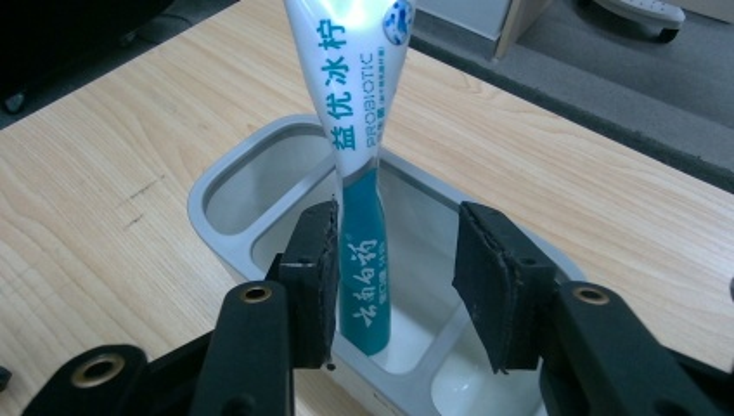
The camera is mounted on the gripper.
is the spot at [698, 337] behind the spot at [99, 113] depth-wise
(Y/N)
N
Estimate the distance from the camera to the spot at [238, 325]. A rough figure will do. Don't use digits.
six centimetres
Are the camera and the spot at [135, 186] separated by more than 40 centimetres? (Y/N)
N
